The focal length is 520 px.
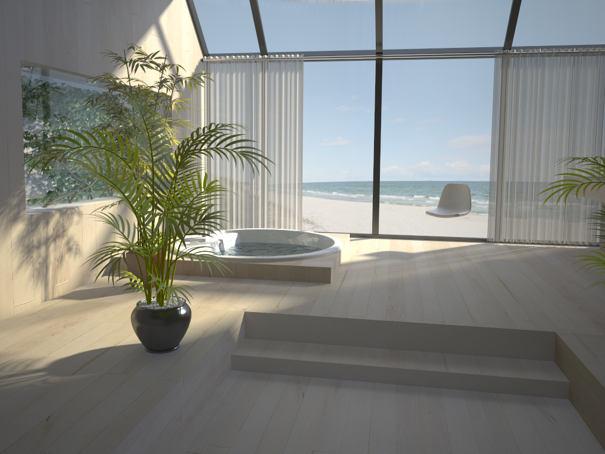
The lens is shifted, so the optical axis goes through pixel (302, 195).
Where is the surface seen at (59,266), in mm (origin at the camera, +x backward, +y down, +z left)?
(-3639, 496, 1691)

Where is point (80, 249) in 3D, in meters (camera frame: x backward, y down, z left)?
(-3.88, 0.40, 1.65)

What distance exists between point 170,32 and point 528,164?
13.2ft

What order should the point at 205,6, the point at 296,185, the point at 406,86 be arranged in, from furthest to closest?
the point at 406,86
the point at 205,6
the point at 296,185

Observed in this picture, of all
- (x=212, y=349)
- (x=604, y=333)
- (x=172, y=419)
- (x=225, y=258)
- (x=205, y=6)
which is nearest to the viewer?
(x=172, y=419)

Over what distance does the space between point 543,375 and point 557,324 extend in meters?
0.44

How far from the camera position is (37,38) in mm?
3363

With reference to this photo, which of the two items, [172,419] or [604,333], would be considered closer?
[172,419]

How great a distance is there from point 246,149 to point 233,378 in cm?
358

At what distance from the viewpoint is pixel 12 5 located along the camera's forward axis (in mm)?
3136

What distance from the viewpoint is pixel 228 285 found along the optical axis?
3.91 m

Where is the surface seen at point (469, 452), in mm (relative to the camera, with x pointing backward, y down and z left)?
(-2237, 1098, -714)

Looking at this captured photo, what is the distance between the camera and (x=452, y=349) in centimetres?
308

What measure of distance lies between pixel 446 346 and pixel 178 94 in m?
3.83

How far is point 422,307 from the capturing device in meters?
3.42

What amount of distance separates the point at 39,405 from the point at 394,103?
14.9 metres

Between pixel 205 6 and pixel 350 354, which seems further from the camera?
pixel 205 6

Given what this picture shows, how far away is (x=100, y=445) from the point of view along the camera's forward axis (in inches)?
70.7

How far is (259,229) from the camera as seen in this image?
5.68m

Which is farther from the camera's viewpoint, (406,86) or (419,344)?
(406,86)

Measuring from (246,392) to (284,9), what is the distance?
47.5 ft

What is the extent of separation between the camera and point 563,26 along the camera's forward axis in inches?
566

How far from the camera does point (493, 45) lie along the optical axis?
1511 centimetres
